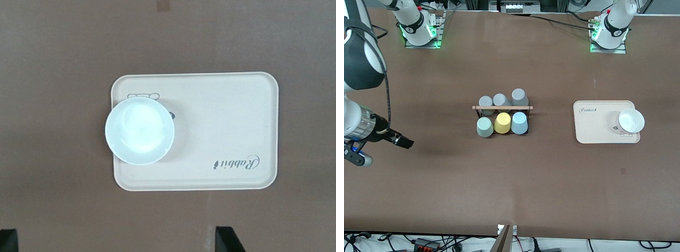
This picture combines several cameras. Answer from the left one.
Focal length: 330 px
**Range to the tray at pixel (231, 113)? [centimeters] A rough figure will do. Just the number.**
63

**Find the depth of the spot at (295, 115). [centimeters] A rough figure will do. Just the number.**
64

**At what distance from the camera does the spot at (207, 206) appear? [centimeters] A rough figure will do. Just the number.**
66

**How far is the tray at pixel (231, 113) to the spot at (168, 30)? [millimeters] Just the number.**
193

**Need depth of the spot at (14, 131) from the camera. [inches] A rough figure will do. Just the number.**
24

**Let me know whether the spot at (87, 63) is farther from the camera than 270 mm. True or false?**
true

